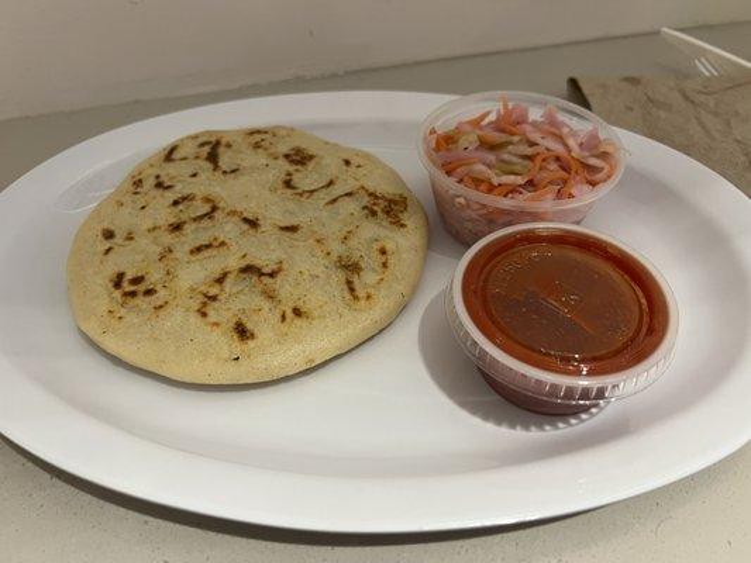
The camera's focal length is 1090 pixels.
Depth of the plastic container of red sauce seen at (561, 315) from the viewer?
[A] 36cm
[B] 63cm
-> [A] 36cm
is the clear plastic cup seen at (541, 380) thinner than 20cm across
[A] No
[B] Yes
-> [B] Yes
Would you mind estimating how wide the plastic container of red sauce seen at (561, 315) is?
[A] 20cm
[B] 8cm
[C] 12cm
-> [B] 8cm
